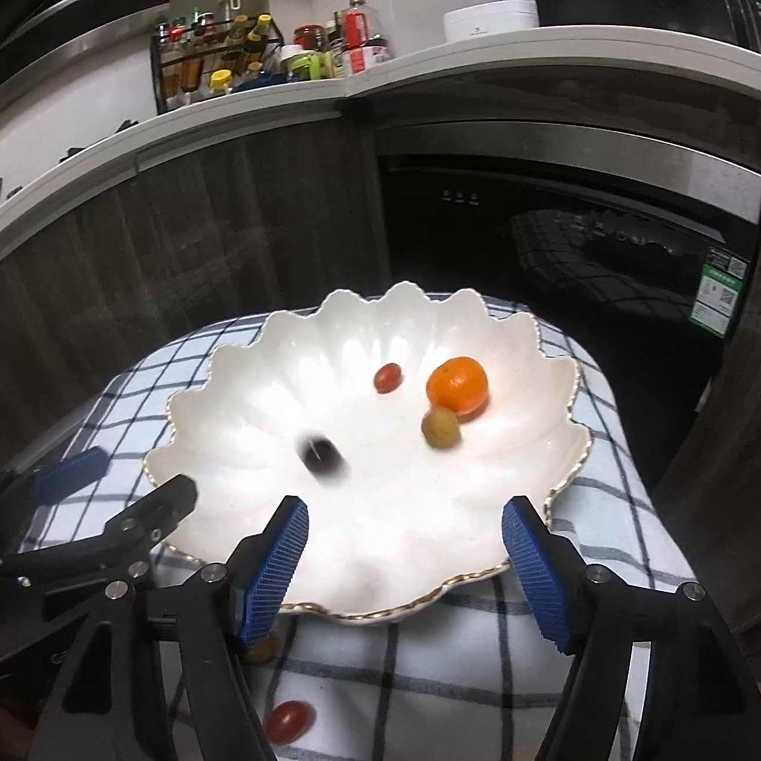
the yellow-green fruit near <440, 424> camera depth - 24.5cm
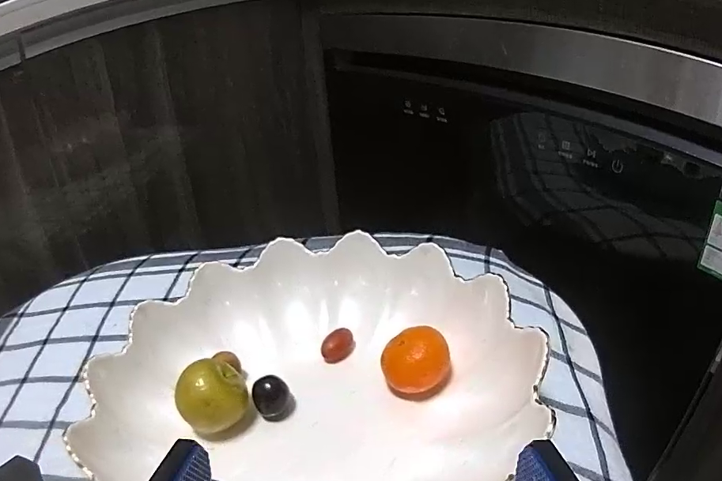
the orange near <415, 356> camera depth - 30.8cm
